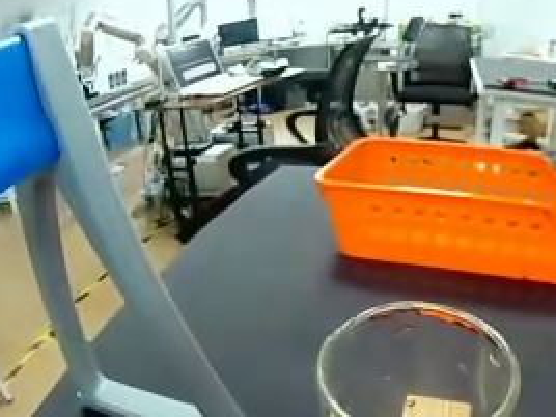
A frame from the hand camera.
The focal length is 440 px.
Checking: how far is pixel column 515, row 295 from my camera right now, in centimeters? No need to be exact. Depth: 35 centimeters.
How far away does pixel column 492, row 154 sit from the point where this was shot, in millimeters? Its depth is about 465 millimeters.
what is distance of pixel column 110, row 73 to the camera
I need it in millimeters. 3261 millimeters or so.
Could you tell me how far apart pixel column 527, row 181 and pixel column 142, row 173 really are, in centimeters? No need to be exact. Looks like 357 centimeters.
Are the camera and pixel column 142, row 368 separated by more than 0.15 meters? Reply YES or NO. YES
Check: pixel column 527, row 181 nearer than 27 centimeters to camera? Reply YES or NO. NO
